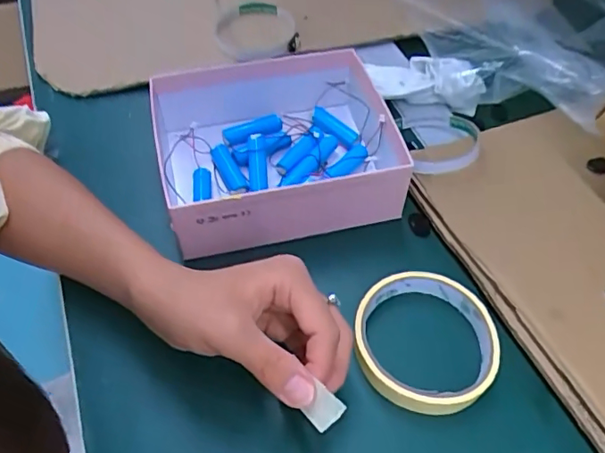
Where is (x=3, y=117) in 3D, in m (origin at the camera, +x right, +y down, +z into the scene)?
(-0.219, -0.080, 0.399)

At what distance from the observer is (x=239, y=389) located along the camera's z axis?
12.86 inches

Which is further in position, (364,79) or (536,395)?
(364,79)

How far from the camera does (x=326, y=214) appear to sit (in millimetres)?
380

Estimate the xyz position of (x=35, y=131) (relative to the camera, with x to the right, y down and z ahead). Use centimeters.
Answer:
(-20.1, -7.1, 40.9)

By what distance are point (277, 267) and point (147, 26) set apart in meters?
0.415

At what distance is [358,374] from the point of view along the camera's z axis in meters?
0.328

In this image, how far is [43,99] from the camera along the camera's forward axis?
1.667ft

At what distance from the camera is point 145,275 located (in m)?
0.302

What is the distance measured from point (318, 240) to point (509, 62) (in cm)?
22.5

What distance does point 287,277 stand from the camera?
0.284 meters

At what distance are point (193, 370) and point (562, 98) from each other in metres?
0.364

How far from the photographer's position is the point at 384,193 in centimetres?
37.9

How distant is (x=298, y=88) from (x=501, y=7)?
0.187 meters

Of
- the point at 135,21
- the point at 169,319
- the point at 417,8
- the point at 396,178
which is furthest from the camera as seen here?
the point at 135,21

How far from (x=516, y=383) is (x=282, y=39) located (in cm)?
37.2

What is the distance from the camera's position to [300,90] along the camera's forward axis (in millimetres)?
459

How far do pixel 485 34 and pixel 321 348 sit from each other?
372 mm

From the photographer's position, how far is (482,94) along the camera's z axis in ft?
1.608

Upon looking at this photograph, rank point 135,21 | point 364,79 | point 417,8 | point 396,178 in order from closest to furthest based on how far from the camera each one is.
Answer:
point 396,178
point 364,79
point 417,8
point 135,21

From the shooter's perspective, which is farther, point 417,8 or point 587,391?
point 417,8

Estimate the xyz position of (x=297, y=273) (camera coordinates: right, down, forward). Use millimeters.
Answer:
(-3, 25, 288)

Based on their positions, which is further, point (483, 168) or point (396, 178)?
point (483, 168)
